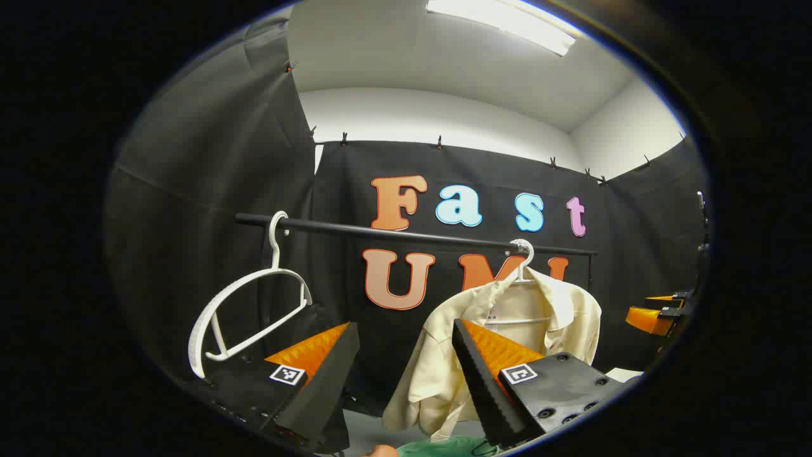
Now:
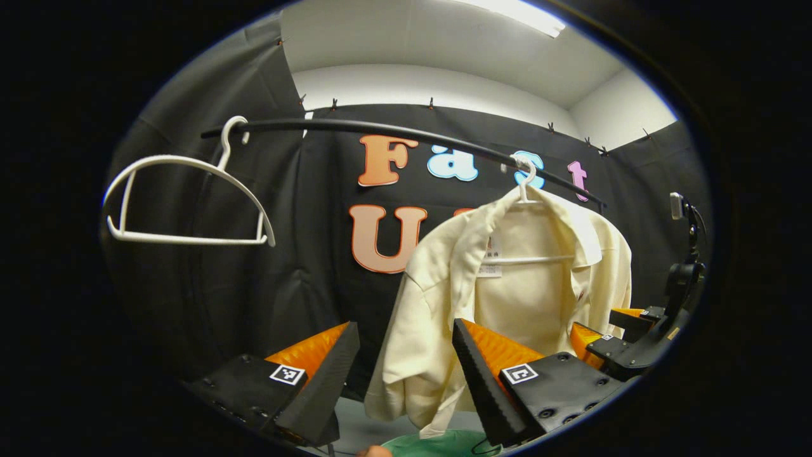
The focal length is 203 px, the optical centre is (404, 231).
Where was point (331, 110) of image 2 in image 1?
[341, 144]
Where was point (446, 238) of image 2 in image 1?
[457, 307]
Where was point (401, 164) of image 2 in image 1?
[411, 209]
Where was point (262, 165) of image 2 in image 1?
[280, 209]
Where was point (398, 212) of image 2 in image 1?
[408, 257]
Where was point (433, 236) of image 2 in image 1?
[447, 304]
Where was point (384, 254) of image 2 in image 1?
[395, 293]
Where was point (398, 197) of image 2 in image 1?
[408, 242]
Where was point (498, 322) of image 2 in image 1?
hidden
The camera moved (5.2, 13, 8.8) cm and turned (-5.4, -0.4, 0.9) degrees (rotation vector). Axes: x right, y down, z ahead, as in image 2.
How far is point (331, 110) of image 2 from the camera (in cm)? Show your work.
Match in image 1: (341, 144)
Lens distortion: too large to triangulate
Depth ≈ 98.8 cm
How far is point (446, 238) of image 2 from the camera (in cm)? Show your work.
Match in image 1: (457, 307)
Lens distortion: too large to triangulate
Depth ≈ 32.3 cm
